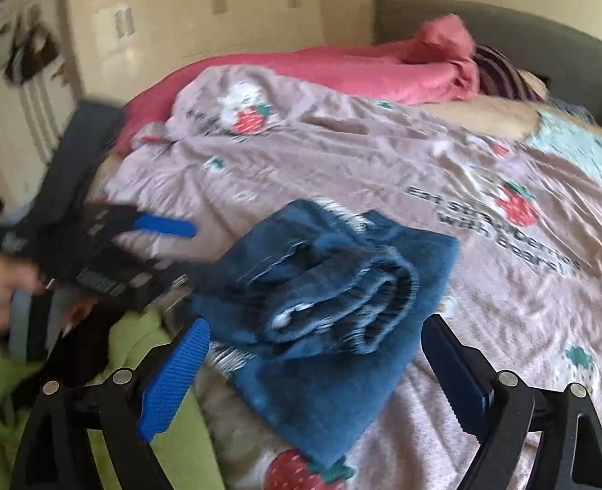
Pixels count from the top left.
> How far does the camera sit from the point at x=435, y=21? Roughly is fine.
Close to 87 cm.
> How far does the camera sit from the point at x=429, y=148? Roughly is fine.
Close to 45 cm.
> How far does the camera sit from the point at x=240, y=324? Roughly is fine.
Close to 20 cm.
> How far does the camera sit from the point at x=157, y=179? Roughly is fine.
Close to 46 cm.
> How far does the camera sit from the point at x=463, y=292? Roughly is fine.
Close to 23 cm.
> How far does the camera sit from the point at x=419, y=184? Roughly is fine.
Close to 38 cm.
